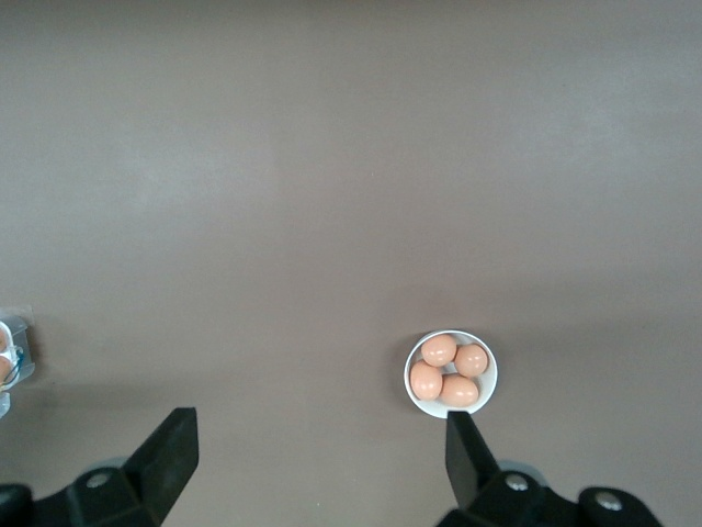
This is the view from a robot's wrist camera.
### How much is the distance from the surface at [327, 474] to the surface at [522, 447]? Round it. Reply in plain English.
distance from the surface at [327, 474] to the surface at [522, 447] is roughly 28 centimetres

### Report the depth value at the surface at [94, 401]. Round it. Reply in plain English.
The surface at [94, 401] is at a depth of 62 centimetres.

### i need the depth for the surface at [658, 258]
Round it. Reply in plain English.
Along the camera's viewing axis, the surface at [658, 258] is 56 centimetres out.

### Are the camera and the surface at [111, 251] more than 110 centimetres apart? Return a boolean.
False

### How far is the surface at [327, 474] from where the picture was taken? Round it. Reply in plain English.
The surface at [327, 474] appears at a camera distance of 62 centimetres.

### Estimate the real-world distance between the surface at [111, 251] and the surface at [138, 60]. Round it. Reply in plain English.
The straight-line distance between the surface at [111, 251] and the surface at [138, 60] is 26 centimetres.

